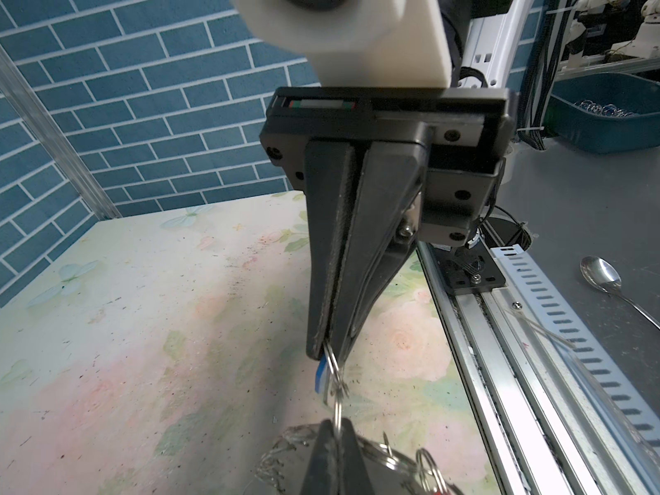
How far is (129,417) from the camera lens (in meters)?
0.290

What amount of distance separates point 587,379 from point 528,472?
102mm

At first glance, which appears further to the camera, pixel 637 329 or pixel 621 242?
pixel 621 242

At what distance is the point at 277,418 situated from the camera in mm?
263

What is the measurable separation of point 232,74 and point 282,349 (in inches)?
20.24

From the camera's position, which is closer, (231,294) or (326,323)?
(326,323)

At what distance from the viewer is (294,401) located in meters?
0.272

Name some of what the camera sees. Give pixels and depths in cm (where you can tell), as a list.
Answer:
- blue tub (617, 115)
- spoon (602, 274): 31.0 cm
- keys (321, 375)

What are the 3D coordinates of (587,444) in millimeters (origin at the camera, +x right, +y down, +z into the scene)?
(207, 147, 208)

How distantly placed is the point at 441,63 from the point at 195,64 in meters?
0.616

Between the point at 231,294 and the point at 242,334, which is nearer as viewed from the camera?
the point at 242,334

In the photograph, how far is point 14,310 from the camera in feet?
1.560

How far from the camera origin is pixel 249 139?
0.644 m

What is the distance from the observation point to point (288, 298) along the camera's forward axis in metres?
0.387

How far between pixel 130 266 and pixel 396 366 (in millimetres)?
503

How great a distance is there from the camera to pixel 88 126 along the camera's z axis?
2.081ft

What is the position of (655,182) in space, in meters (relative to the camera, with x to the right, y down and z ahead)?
(0.515, -0.096, 0.444)

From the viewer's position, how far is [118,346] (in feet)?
1.217
